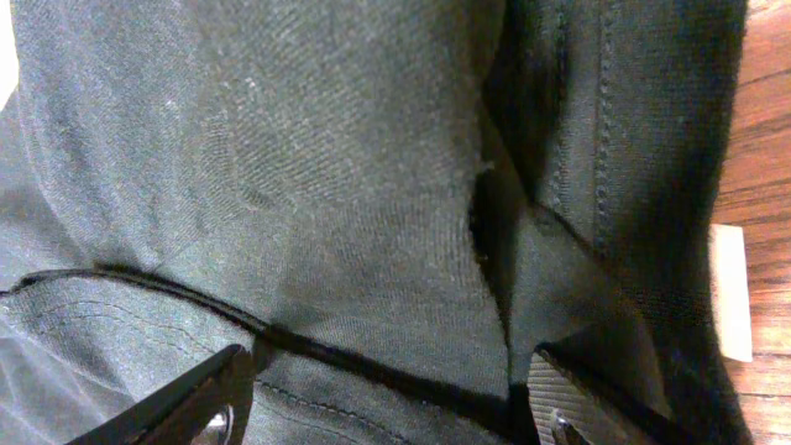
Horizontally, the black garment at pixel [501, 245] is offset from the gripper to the right.
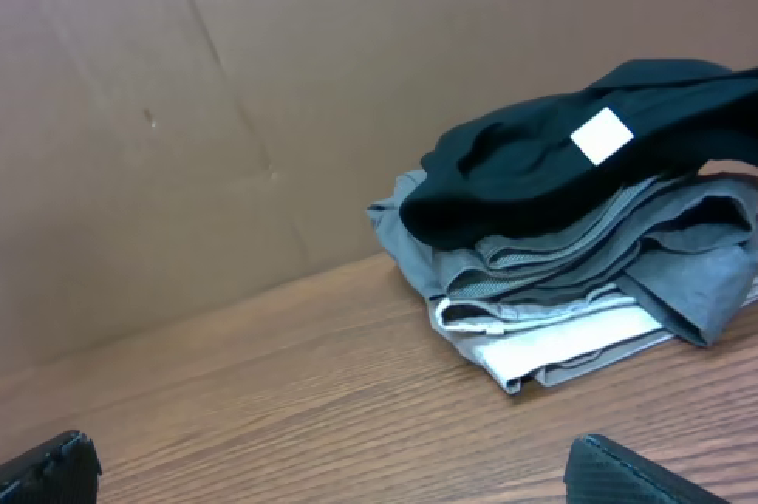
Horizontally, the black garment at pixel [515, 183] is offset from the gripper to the right.
